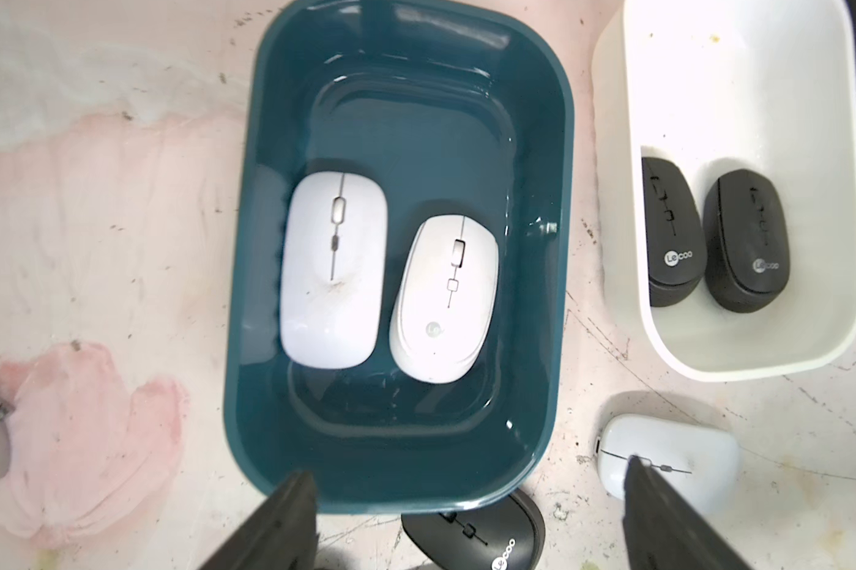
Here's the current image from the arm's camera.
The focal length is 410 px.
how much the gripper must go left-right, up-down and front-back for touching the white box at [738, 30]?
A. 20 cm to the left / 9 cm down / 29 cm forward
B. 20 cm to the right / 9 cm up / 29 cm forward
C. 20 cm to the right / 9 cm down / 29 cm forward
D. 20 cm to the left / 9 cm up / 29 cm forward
B
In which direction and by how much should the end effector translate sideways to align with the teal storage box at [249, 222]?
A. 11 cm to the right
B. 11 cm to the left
B
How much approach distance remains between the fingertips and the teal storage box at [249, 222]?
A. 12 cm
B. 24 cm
A
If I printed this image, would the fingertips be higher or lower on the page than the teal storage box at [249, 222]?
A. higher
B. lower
B
